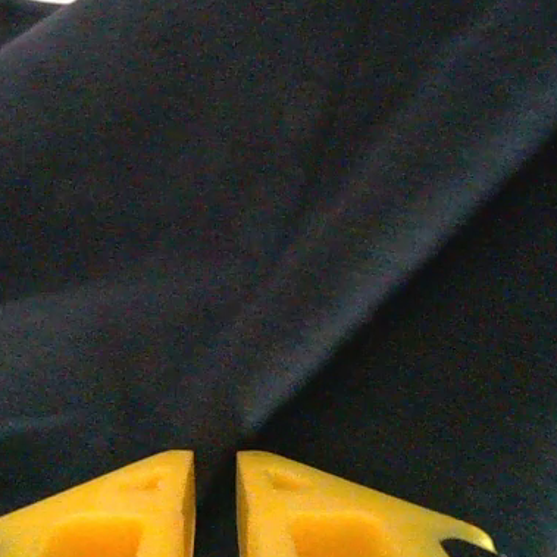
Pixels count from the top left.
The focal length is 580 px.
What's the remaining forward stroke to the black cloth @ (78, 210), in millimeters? 57 millimeters
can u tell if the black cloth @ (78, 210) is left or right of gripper left
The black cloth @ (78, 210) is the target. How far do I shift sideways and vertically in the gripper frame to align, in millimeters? left 31 millimeters / up 25 millimeters
